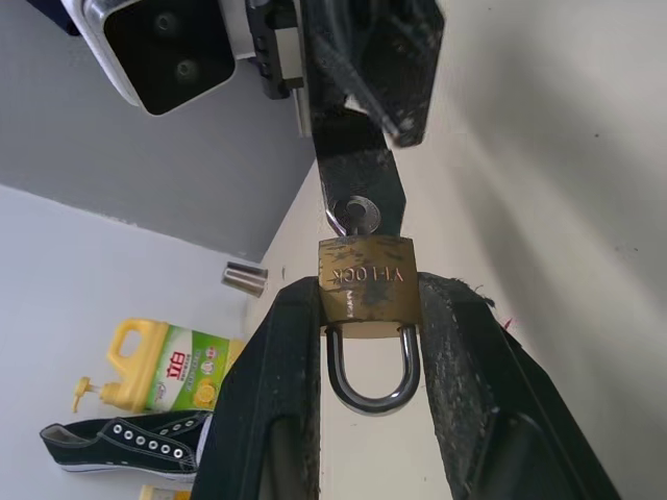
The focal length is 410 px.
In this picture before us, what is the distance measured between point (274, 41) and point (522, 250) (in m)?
0.148

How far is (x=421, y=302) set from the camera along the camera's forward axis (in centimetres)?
9.8

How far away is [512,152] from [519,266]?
0.071 metres

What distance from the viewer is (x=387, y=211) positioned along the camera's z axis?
0.371 ft

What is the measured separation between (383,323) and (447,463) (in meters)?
0.031

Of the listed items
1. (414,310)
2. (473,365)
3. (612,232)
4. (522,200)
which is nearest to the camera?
(473,365)

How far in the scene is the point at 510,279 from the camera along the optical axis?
0.663 ft

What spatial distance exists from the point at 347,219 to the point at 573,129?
0.146 m

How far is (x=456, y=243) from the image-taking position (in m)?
0.253

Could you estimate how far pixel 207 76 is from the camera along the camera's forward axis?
0.148 meters

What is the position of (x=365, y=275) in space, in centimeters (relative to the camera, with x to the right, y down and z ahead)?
(0.8, 0.6, 10.0)

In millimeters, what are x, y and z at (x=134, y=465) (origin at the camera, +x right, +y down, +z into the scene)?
(-230, 248, 472)

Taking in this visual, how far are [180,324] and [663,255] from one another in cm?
70.8

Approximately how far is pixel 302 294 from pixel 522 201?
0.163 meters

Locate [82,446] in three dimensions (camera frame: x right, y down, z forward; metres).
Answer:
(-0.288, 0.224, 0.466)

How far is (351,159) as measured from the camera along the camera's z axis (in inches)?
5.07

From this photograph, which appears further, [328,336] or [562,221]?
[562,221]

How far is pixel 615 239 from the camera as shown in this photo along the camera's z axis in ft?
0.511

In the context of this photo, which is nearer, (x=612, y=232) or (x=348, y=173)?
(x=348, y=173)

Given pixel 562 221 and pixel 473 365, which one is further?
pixel 562 221

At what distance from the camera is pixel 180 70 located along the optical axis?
14.2 centimetres

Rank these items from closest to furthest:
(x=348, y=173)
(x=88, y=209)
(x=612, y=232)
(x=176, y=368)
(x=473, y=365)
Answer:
(x=473, y=365), (x=348, y=173), (x=612, y=232), (x=176, y=368), (x=88, y=209)

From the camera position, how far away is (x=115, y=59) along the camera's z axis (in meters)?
0.128
